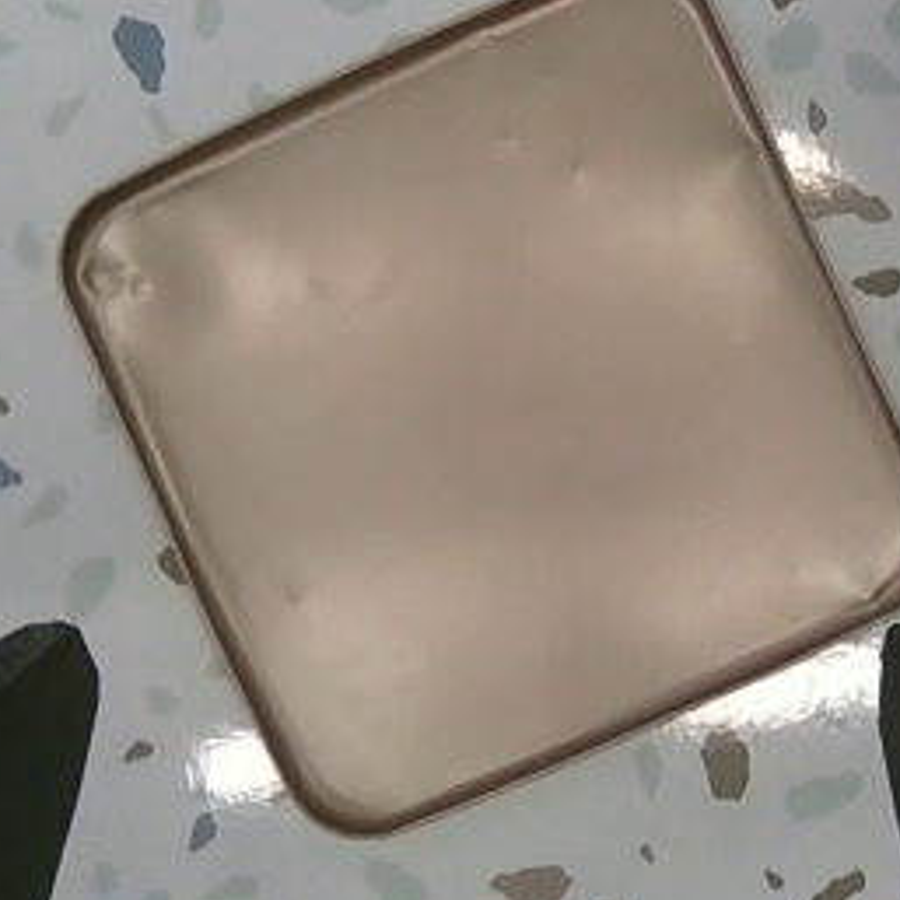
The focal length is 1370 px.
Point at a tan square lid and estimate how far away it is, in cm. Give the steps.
Location: (488, 372)
Endpoints: (355, 74), (642, 724)
Size in the image = √((642 - 355)² + (724 - 74)²) = 711 px
Real size ≈ 18.8 cm
Depth = focal length × real size / size in the image = 1370 × 18.8 / 711 = 36.2 cm
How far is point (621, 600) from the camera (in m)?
0.36
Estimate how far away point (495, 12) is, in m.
0.36
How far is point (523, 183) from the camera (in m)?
0.36
